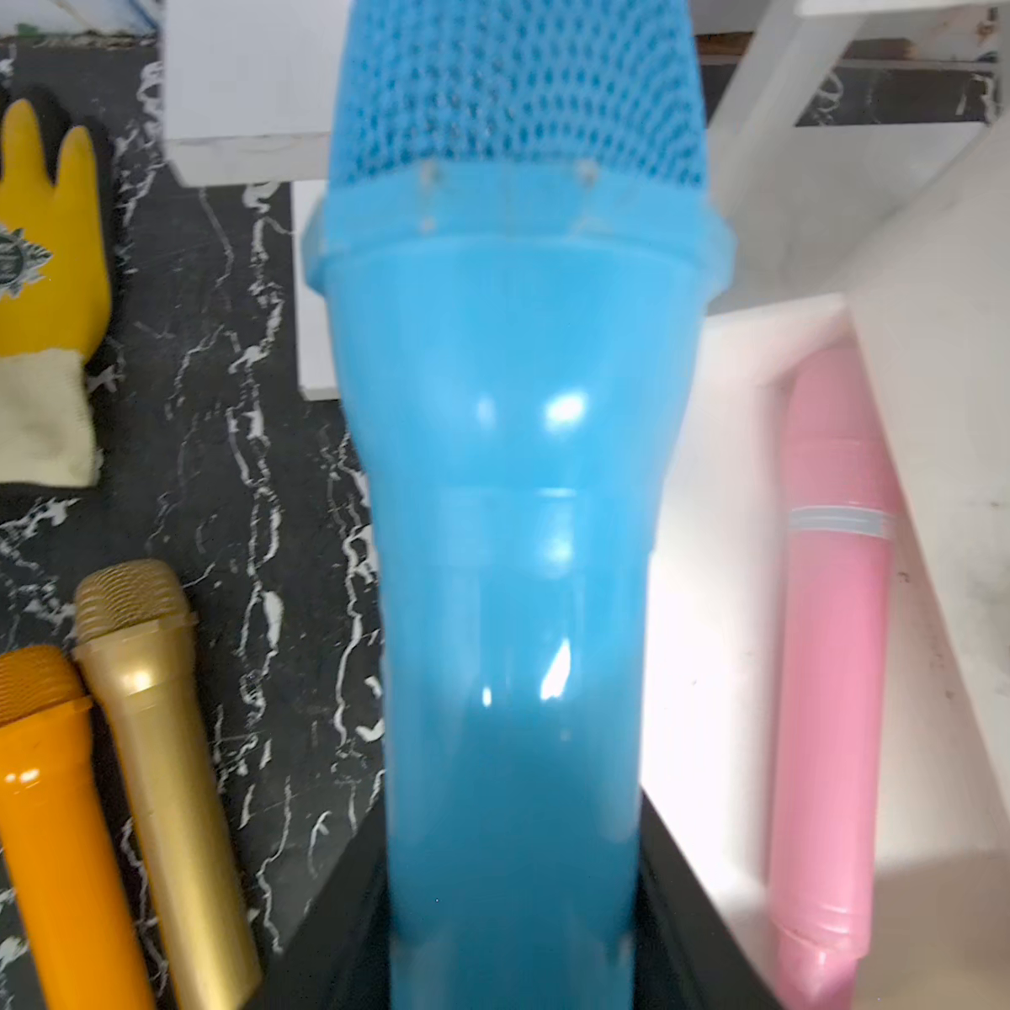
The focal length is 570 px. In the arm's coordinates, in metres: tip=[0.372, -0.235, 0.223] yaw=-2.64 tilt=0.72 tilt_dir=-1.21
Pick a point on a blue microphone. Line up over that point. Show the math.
Blue microphone: pixel (513, 523)
Where the gripper would land: (516, 813)
Error right in the picture: about -0.006 m
Error up in the picture: about 0.037 m
Picture right, in the arm's axes = (cos(yaw), sin(yaw)) = (cos(-2.64), sin(-2.64)) = (-0.877, -0.481)
Picture up, in the arm's axes = (-sin(yaw), cos(yaw)) = (0.481, -0.877)
Move = error right * picture right + error up * picture up = -0.006 * (-0.877, -0.481) + 0.037 * (0.481, -0.877) = (0.023, -0.030) m
Target = tip + move = (0.372, -0.235) + (0.023, -0.030) = (0.395, -0.265) m
Distance to move = sqrt(0.023^2 + (-0.030)^2) = 0.038 m
Lined up before moving (within 0.02 m)? 0.038 >= 0.02, so no
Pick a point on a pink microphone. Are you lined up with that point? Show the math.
Pink microphone: pixel (831, 655)
Where the gripper would land: (516, 813)
Error right in the picture: about 0.126 m
Error up in the picture: about 0.021 m
Picture right, in the arm's axes = (cos(yaw), sin(yaw)) = (cos(-2.64), sin(-2.64)) = (-0.877, -0.481)
Picture up, in the arm's axes = (-sin(yaw), cos(yaw)) = (0.481, -0.877)
Move = error right * picture right + error up * picture up = 0.126 * (-0.877, -0.481) + 0.021 * (0.481, -0.877) = (-0.100, -0.079) m
Target = tip + move = (0.372, -0.235) + (-0.100, -0.079) = (0.272, -0.314) m
Distance to move = sqrt((-0.100)^2 + (-0.079)^2) = 0.127 m
Lined up (within 0.02 m)? 0.127 >= 0.02, so no
